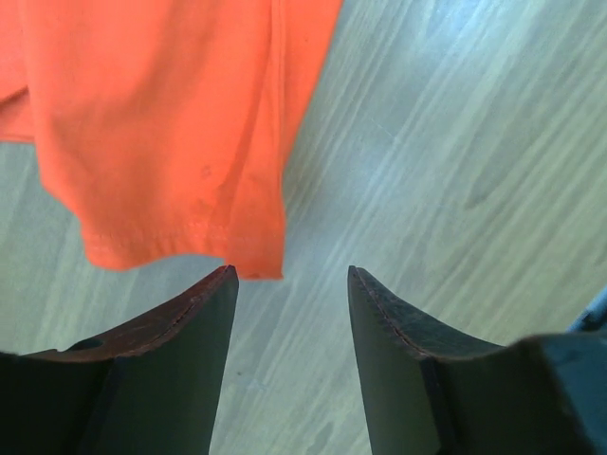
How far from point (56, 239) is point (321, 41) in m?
0.172

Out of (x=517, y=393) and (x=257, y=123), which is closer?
(x=517, y=393)

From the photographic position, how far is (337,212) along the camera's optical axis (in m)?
0.201

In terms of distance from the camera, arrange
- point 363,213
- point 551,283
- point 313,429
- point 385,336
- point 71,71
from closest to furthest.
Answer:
point 385,336 < point 71,71 < point 363,213 < point 551,283 < point 313,429

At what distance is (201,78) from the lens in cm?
16.9

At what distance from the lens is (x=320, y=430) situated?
26.0 cm

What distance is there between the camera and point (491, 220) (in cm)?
20.7

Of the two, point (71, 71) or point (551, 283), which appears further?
point (551, 283)

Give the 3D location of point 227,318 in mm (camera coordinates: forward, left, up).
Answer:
(130, 28, -30)

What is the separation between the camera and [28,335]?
8.71 inches

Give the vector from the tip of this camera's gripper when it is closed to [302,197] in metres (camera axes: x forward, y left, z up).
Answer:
(0.048, -0.004, 0.035)

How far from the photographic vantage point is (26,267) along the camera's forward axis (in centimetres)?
20.5

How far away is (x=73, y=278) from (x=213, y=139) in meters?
0.116

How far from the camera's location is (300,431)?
0.260 meters

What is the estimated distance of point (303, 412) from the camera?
253mm

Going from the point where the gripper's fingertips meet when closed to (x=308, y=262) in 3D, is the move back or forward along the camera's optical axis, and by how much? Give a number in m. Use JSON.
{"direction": "forward", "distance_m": 0.062}

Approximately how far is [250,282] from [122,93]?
0.379 ft

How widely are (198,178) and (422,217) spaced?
12.1cm

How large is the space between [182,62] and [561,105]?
0.185m

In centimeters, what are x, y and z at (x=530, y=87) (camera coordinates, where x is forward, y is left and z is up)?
(18.2, -11.1, 7.2)

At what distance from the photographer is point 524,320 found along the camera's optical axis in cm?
23.3

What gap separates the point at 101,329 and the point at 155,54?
161mm

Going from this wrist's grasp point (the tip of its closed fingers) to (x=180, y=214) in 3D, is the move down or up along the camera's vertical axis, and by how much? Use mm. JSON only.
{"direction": "up", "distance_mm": 25}

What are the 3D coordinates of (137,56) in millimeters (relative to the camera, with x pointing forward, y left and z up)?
(151, 69, 72)

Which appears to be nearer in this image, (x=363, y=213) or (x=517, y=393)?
(x=517, y=393)

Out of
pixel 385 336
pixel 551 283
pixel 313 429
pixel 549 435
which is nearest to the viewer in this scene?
pixel 549 435

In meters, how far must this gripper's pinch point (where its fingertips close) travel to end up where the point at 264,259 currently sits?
0.034
